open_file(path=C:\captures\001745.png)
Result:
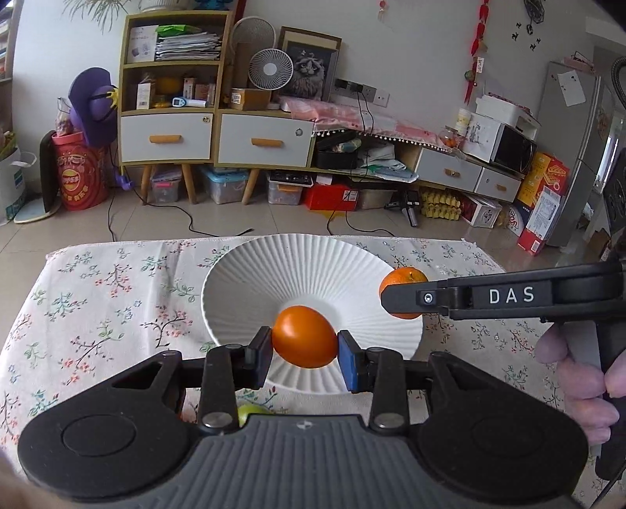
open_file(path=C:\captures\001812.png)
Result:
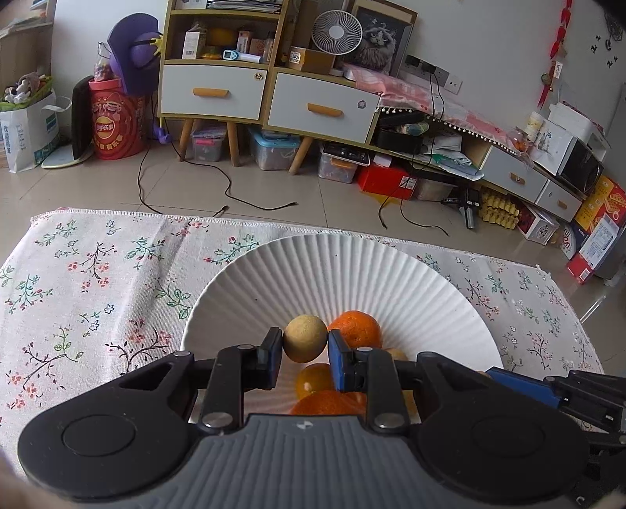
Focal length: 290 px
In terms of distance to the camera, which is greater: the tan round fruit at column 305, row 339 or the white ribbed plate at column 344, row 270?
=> The white ribbed plate.
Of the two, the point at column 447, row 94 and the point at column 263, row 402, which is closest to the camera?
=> The point at column 263, row 402.
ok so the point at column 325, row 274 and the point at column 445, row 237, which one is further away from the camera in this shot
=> The point at column 445, row 237.
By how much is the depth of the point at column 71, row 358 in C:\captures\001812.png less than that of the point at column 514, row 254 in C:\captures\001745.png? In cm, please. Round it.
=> 128 centimetres.
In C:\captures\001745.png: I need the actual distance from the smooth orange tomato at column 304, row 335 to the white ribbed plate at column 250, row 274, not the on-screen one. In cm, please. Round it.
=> 18 centimetres.
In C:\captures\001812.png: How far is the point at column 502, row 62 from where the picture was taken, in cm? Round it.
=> 90 centimetres.
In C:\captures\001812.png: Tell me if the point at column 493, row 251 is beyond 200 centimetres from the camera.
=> No.
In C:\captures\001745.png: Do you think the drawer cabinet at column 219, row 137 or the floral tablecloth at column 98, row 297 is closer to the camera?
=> The floral tablecloth.
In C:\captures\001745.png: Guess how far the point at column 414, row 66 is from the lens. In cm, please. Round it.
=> 120 centimetres.
